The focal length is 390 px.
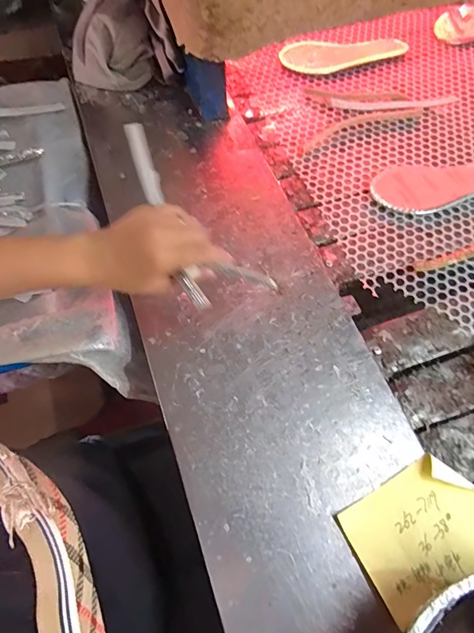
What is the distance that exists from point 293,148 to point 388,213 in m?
0.183

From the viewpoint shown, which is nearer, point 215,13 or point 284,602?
point 284,602

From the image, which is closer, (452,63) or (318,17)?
(318,17)

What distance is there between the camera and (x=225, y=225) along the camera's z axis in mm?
516

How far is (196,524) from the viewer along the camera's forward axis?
362 millimetres

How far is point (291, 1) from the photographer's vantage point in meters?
0.465

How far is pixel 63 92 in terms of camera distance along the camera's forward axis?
0.624 metres

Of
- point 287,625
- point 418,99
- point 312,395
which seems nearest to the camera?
point 287,625

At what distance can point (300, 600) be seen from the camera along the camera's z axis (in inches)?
13.22

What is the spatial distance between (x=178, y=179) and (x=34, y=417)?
1.792 feet

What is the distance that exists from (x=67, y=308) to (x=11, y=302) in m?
0.081

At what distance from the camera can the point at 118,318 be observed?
0.466m

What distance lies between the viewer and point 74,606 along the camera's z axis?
23.9 centimetres

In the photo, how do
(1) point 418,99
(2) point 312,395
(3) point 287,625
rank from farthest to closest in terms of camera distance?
(1) point 418,99
(2) point 312,395
(3) point 287,625

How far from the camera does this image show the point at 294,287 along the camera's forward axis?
0.475 m

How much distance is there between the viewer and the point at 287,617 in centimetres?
33.1

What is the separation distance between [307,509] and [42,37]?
43.02 inches

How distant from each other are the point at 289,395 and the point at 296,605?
182 mm

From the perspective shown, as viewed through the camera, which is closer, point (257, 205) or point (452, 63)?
point (257, 205)

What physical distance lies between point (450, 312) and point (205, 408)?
0.328 meters

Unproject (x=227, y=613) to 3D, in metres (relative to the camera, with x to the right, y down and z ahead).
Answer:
(-0.008, 0.251, 0.330)

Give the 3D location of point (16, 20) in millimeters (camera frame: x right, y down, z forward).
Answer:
(-550, -738, 975)

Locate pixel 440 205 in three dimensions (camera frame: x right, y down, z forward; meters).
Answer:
(0.291, -0.159, 0.558)
